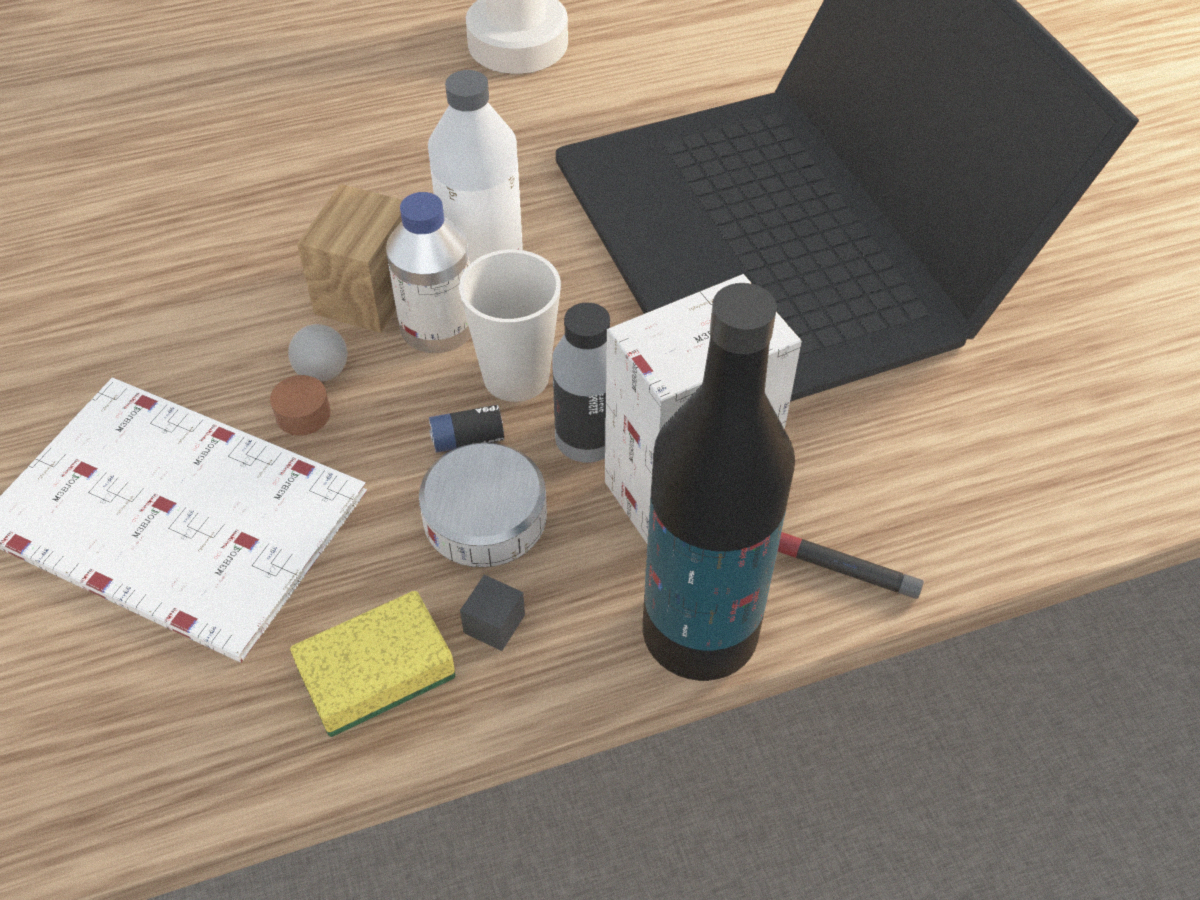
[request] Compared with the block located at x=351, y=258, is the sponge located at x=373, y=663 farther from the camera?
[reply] No.
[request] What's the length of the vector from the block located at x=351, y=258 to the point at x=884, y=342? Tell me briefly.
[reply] roughly 40.3 centimetres
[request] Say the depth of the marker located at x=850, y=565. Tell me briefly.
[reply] 85.1 centimetres, roughly.
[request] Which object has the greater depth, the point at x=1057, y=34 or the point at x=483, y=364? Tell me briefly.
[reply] The point at x=1057, y=34 lies farther out.
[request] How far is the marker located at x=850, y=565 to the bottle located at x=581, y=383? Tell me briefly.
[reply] Estimated: 21.5 centimetres.
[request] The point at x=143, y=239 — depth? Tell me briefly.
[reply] Somewhere near 105.4 centimetres.
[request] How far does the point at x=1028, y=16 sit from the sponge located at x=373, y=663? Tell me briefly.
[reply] roughly 64.2 centimetres
